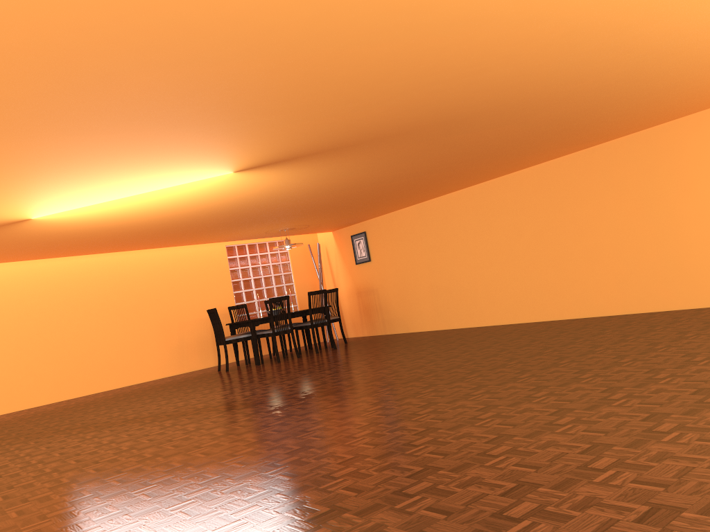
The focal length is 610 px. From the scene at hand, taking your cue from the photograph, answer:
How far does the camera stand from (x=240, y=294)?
9.21 meters

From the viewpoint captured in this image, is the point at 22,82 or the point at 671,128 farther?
the point at 671,128

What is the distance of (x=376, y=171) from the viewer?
5.50 metres

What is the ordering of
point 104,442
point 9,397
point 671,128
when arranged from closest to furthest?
point 104,442, point 671,128, point 9,397

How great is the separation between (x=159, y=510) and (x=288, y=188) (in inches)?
145

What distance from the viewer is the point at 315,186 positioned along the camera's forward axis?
18.7 feet

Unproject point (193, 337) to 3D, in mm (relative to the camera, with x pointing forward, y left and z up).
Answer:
(8649, 2277, -1000)

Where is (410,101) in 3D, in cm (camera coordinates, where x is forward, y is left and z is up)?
(358, -32, 96)

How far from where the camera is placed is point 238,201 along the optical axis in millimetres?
5765

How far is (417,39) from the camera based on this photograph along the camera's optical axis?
2.69 metres

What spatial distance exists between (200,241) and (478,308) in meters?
3.73

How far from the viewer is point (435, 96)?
3.57 metres

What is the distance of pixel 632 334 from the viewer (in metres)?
4.64

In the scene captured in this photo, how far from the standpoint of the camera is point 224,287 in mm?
9043

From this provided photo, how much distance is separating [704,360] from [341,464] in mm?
2071

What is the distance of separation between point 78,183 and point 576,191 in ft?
15.6

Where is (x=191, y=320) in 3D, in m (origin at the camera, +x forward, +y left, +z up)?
(8.67, 2.30, -0.77)

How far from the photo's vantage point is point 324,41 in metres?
2.54

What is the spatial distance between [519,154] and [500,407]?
11.6ft

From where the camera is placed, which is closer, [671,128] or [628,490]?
[628,490]

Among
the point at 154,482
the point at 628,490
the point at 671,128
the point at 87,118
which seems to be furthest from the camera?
the point at 671,128

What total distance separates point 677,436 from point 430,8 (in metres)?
1.81
